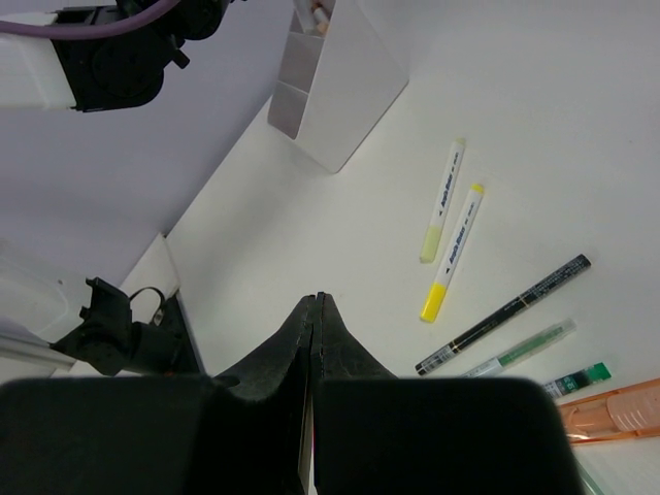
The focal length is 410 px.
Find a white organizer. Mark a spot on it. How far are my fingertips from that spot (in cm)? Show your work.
Where the fingertips would meet: pixel (317, 303), depth ≈ 14.9 cm
White organizer: pixel (340, 79), depth ≈ 42.3 cm
Ahead = object depth - fingertip depth = 42.3 - 14.9 = 27.4 cm
Right of the fingertips ≈ 1.4 cm
Down from the fingertips ≈ -19.7 cm
Total distance = sqrt(ahead^2 + right^2 + down^2) = sqrt(27.4^2 + 1.4^2 + (-19.7)^2) = 33.8 cm
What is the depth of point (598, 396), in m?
0.23
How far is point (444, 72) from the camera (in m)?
0.43
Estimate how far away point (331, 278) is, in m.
0.42
